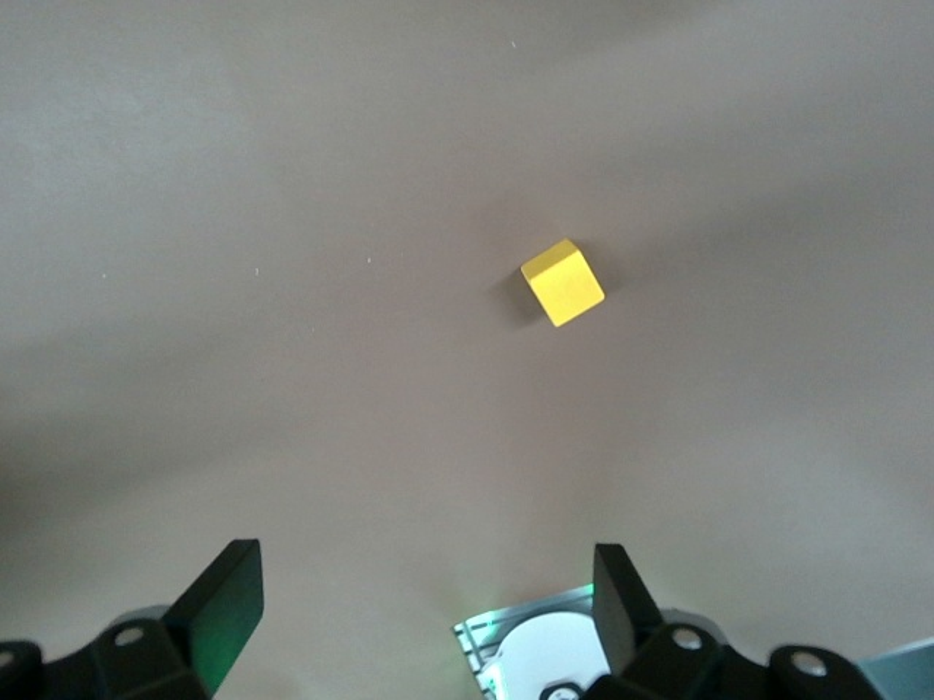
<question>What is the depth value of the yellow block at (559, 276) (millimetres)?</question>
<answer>474 mm or so.</answer>
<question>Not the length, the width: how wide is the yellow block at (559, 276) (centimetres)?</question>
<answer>5.0 cm wide.</answer>
